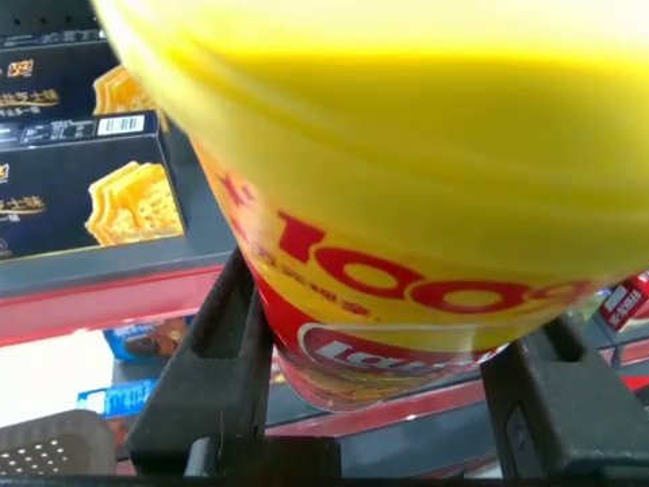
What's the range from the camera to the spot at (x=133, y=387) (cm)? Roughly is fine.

approx. 60 cm

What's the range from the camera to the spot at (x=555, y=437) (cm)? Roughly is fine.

approx. 6 cm

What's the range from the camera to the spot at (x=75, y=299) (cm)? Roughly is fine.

approx. 34 cm

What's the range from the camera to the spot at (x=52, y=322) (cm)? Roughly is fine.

approx. 35 cm

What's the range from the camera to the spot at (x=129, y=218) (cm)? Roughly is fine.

approx. 35 cm

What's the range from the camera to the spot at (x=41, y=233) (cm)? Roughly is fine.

approx. 34 cm

